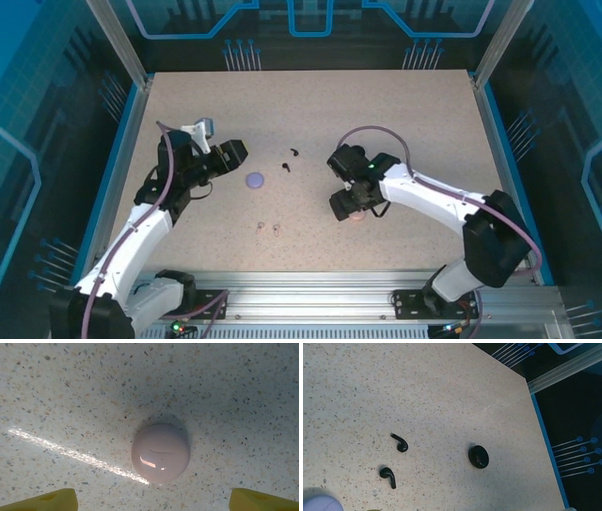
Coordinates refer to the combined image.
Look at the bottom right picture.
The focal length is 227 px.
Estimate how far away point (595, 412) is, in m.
0.740
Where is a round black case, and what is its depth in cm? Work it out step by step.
Position in the image: (478, 456)
Endpoints: (473, 446), (483, 467)
Span in pixels = sqrt((483 - 473)^2 + (467 - 446)^2) = 23 px
Actual span ≈ 4.6 cm
Depth = focal length * actual span / span in pixels = 227 * 4.6 / 23 = 45.4 cm
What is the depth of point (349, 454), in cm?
29.1
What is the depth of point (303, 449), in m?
0.256
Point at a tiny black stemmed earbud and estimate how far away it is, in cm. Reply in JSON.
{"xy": [388, 476], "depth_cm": 30.8}
